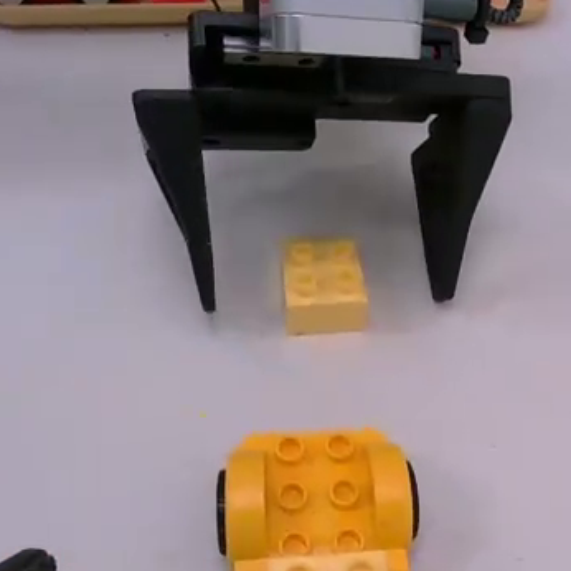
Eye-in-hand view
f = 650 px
Would the light yellow block located at (325, 296) go between two walls 1.8 centimeters apart? True or false? false
Estimate the camera's range to the light yellow block located at (325, 296). I need it in centimeters. Digits only. 25.3
